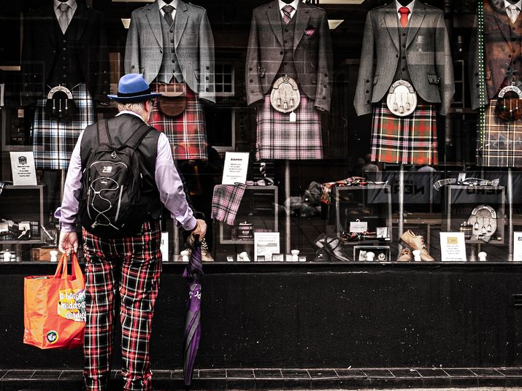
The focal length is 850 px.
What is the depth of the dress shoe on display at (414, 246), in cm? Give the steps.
Edge pixels: (398, 260), (434, 260)
Actual size: about 26.9 cm
Size in pixels = 434 - 398 = 36 px
Depth = focal length * actual size / size in pixels = 850 * 26.9 / 36 = 635.1 cm
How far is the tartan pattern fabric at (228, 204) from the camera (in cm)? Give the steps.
Edge pixels: (238, 183), (224, 223)
Actual size: about 32.1 cm
Size in pixels = sqrt((238 - 224)^2 + (223 - 183)^2) = 42 px
Depth = focal length * actual size / size in pixels = 850 * 32.1 / 42 = 649.6 cm
